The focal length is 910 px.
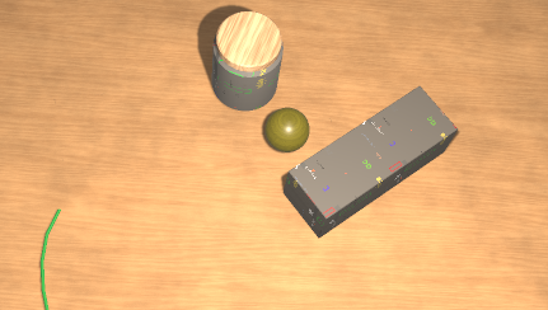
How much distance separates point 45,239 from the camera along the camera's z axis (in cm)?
108.5

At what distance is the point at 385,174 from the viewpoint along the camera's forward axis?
1.09 metres

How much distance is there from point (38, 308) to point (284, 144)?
1.156ft

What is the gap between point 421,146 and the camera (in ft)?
3.63

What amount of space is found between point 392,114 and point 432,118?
51 mm

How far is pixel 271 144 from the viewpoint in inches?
44.80

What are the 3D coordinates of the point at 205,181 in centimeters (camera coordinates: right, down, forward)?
(-8.6, 3.3, 113.9)

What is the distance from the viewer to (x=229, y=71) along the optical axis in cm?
109.9

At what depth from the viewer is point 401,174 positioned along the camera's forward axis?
1.12 m

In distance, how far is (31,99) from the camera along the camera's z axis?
1.17 metres

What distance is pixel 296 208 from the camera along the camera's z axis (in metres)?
1.13

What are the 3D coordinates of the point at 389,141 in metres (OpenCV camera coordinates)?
(0.141, -0.016, 1.105)

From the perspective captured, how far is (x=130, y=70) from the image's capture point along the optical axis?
3.923ft

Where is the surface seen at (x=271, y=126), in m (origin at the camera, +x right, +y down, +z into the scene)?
(-0.003, -0.036, 1.127)
